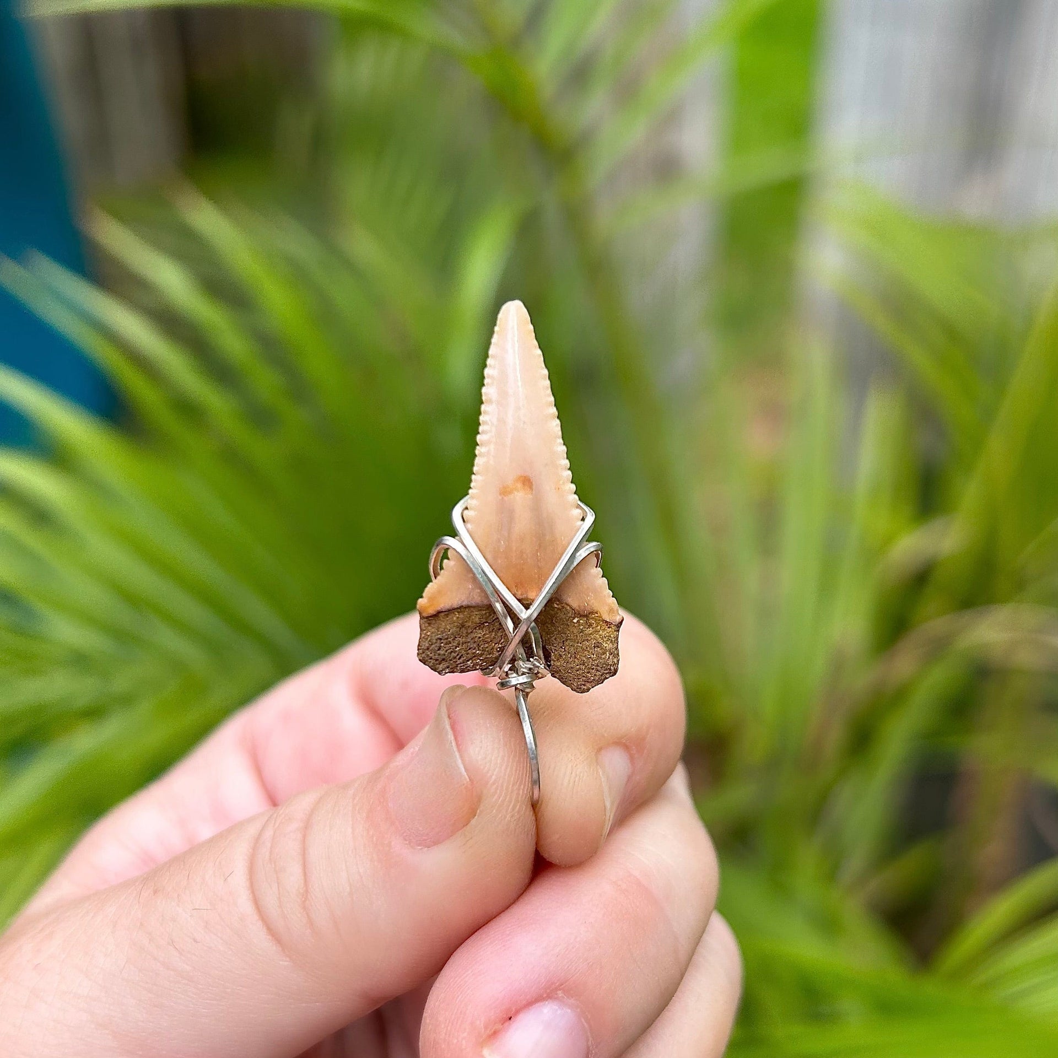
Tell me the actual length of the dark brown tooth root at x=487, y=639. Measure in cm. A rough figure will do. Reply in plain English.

In the real world, the longest dimension of the dark brown tooth root at x=487, y=639 is about 2 centimeters.

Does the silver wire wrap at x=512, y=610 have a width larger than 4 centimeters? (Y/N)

N

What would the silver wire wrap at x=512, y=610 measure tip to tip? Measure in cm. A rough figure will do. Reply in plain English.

Measured along its longest side, the silver wire wrap at x=512, y=610 is about 3 centimeters.

